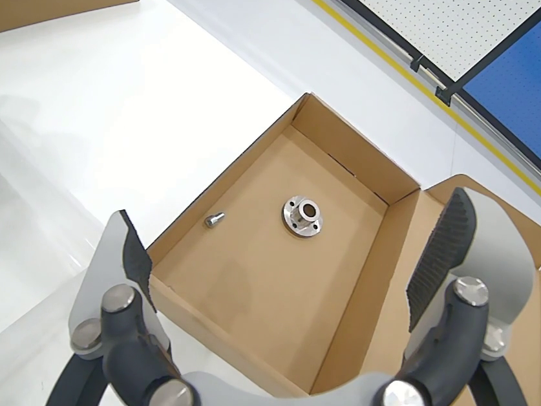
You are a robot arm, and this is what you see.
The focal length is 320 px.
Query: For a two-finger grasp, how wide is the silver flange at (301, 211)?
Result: 5 centimetres
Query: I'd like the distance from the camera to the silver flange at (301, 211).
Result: 38 centimetres
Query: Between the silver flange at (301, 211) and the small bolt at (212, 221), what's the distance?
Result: 10 centimetres
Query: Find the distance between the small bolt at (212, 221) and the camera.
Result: 33 centimetres
